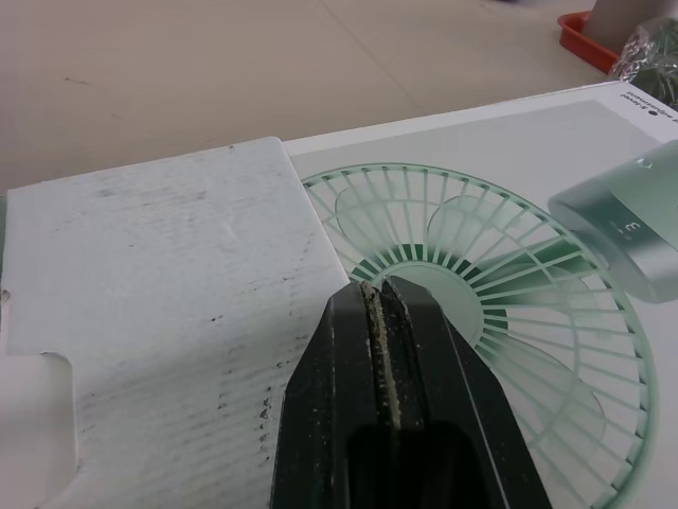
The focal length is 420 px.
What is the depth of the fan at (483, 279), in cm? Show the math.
Physical size ≈ 10.1 cm
Edge pixels: (382, 165), (648, 464)
Apparent size = √((648 − 382)² + (464 − 165)²) = 400 px
Distance from the camera = focal length × physical size ÷ apparent size = 420 × 10.1 ÷ 400 = 10.6 cm
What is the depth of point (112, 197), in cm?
11.5
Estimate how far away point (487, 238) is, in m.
0.118
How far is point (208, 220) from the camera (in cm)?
11.2
